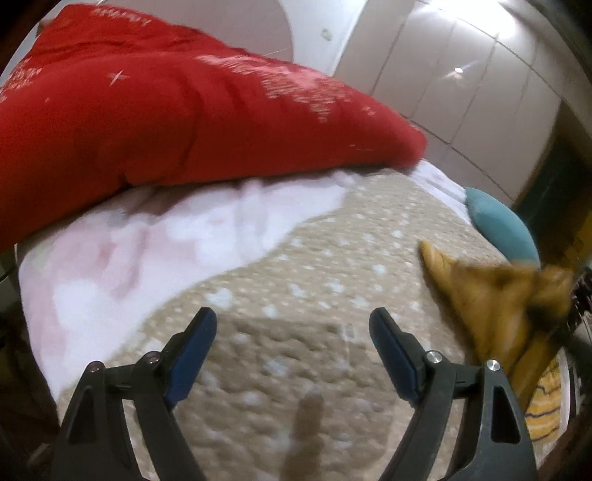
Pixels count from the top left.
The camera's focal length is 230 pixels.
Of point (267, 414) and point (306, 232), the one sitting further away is point (306, 232).
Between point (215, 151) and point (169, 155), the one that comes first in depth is point (169, 155).
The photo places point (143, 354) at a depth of 0.095 metres.
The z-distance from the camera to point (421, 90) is 1.389 metres.
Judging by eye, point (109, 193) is 0.149 metres from the camera.
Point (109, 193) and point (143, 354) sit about 0.144 metres from each other.
